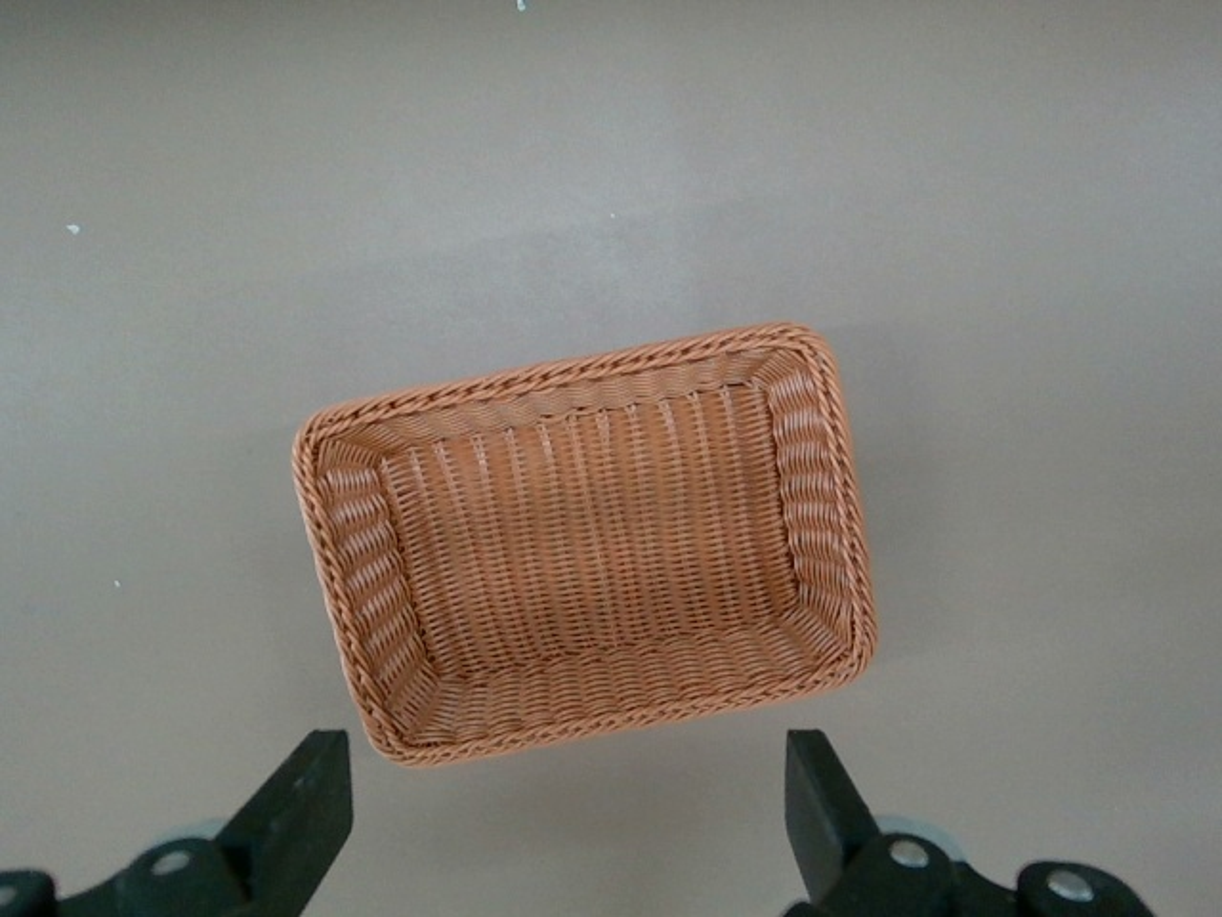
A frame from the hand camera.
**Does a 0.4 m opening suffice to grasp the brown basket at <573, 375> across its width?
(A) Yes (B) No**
A

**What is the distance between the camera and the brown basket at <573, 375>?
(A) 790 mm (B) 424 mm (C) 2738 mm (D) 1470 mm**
B

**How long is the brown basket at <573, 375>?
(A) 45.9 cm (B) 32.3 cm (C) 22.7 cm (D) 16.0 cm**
B

